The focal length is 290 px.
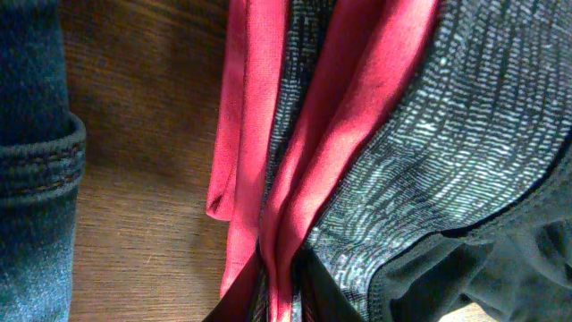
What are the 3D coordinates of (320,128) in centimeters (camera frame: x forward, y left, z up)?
(7.7, -0.9, 0.9)

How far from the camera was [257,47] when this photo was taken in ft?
0.23

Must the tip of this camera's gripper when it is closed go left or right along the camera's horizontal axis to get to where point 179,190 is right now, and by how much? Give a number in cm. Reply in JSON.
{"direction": "left", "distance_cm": 3.4}

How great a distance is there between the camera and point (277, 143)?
3.16 inches

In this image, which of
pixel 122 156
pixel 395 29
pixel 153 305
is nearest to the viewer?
pixel 395 29

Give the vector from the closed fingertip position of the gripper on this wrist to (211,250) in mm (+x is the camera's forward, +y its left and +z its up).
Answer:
(14, 27, 0)

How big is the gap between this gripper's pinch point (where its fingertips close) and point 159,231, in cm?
4.4

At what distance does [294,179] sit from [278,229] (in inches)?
0.61

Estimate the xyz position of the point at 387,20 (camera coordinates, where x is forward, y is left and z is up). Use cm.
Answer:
(6.4, -2.2, 3.1)

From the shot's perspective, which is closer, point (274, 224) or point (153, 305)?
point (274, 224)

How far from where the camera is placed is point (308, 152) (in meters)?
0.08

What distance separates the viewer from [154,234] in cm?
9.8

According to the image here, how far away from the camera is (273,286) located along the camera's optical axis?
0.274 feet

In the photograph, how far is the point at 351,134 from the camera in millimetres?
75

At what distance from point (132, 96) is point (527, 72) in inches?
4.02

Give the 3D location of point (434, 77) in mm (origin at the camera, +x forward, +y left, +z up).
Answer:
(67, -35, 20)

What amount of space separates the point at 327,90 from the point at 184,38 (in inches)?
1.61

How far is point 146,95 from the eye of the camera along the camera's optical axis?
80mm

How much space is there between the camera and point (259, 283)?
7.1 centimetres

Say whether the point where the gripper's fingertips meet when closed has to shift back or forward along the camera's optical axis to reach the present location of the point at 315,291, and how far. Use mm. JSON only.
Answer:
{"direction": "back", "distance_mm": 30}

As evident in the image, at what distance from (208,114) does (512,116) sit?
0.08 m

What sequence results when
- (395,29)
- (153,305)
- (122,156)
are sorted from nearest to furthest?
(395,29), (122,156), (153,305)

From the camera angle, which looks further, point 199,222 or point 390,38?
point 199,222

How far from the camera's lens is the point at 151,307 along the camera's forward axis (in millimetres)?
111

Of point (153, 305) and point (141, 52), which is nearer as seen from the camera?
point (141, 52)

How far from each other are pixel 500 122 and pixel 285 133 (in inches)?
2.19

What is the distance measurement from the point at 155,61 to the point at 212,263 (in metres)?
0.07
